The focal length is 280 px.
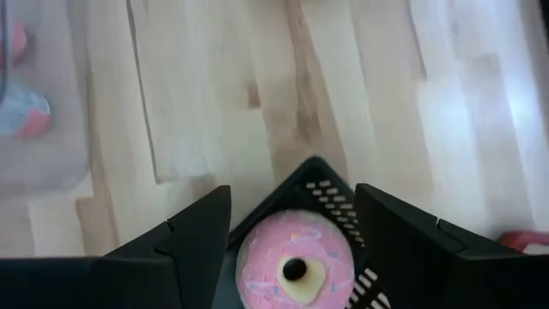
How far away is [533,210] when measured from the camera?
242 mm

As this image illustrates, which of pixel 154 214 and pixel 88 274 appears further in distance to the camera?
pixel 154 214

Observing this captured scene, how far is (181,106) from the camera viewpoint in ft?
0.69

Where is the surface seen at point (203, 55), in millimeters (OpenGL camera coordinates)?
(-54, 75, -215)

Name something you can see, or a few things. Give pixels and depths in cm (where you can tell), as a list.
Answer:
- small black mesh basket (337, 199)
- pink frosted donut (292, 263): 19.5 cm

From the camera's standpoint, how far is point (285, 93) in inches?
8.70

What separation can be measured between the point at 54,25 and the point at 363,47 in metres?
0.24

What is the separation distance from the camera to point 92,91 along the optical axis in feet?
0.67

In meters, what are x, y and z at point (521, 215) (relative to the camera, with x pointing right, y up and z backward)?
(0.217, -0.056, -0.240)

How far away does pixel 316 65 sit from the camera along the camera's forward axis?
226 millimetres

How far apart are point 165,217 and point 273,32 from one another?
166mm

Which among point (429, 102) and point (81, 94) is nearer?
point (81, 94)

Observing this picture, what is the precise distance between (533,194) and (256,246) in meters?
0.25

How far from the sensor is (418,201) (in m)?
0.23

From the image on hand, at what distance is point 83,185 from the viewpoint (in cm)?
19.8

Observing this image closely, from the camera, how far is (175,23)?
0.21 meters

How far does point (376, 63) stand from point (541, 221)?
0.20 m

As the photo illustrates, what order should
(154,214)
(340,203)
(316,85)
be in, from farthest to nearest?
1. (316,85)
2. (154,214)
3. (340,203)
